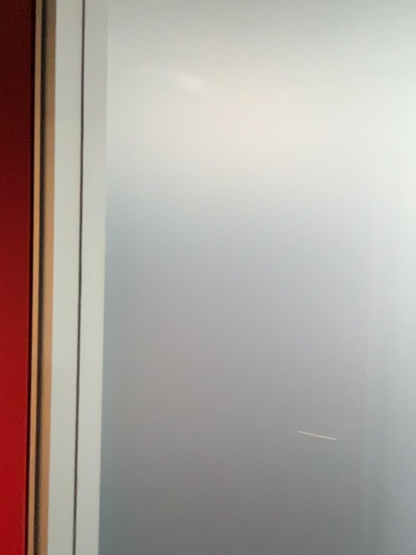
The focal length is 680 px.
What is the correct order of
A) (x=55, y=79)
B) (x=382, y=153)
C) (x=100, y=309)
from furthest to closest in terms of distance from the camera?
(x=100, y=309) > (x=55, y=79) > (x=382, y=153)

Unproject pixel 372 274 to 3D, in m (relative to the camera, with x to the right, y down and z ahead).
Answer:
(0.15, 0.00, 0.65)

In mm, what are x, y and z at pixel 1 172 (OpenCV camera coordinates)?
(-226, -115, 740)

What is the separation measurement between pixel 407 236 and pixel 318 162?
0.11 metres

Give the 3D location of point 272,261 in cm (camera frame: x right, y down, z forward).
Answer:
(7, -2, 70)

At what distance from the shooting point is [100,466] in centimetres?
80

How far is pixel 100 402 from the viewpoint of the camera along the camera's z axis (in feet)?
2.64

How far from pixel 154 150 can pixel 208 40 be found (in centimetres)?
13

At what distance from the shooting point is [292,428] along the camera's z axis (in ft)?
2.26

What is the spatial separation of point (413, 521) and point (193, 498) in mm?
238

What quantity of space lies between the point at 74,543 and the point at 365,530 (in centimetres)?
34

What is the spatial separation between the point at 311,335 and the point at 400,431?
0.12 meters

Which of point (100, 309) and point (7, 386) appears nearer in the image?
point (7, 386)

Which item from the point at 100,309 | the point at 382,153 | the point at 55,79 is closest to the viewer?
the point at 382,153

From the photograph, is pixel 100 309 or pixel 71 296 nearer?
pixel 71 296

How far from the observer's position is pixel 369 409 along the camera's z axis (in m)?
0.65

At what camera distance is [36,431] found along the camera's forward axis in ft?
2.38

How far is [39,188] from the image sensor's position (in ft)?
2.35

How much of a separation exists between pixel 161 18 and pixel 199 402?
0.43m

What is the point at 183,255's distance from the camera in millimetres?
749

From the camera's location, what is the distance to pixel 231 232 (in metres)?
0.72

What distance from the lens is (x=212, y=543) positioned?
73 centimetres
